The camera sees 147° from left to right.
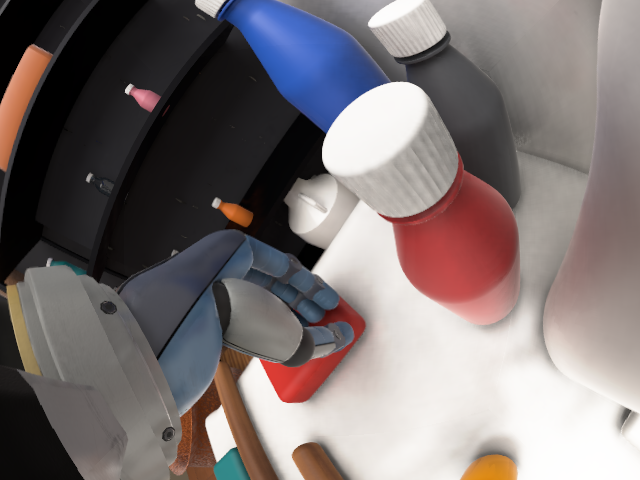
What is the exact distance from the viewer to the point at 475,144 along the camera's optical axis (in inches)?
3.35

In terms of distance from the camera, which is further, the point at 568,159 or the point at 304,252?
the point at 304,252

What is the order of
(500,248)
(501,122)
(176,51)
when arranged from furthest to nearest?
(176,51), (501,122), (500,248)

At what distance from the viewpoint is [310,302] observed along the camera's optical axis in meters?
0.16

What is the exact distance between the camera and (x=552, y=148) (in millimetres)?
101

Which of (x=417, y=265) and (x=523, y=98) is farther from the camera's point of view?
(x=523, y=98)

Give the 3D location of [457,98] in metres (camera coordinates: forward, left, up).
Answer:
(0.074, -0.052, 0.054)

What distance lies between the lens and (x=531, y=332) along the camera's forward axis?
9.3cm

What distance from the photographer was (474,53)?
0.09 metres

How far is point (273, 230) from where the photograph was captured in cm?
111.8

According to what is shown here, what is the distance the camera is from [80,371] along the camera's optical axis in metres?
0.02

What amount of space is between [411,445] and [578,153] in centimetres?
20.2

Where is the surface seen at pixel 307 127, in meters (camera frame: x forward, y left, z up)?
(0.827, 0.044, 0.400)

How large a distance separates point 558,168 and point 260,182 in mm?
908

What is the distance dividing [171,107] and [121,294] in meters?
0.84

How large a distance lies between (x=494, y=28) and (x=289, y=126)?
38.70 inches

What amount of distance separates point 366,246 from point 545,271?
13.6 cm

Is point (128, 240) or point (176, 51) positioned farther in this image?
point (128, 240)

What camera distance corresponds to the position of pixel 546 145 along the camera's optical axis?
0.339 ft

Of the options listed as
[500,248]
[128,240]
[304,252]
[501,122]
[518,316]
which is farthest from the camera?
[304,252]

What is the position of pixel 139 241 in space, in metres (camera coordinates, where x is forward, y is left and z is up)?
(0.821, 0.723, -0.006)

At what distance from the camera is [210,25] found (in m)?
0.61

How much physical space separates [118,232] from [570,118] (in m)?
1.15
